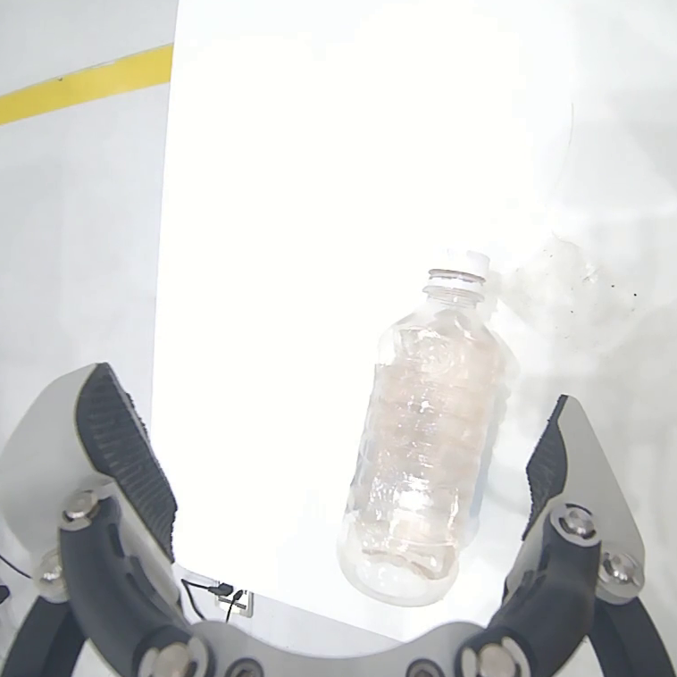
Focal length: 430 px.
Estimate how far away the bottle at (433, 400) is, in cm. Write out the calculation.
True size ≈ 18.0 cm
Endpoints: (392, 602), (464, 253)
Size in the image = √((464 - 392)² + (602 - 253)²) = 356 px
Distance from the camera = focal length · true size / size in the image = 430 · 18.0 / 356 = 21.7 cm
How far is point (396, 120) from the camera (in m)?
0.26
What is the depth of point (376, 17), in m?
0.26
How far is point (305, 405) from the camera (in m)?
0.29
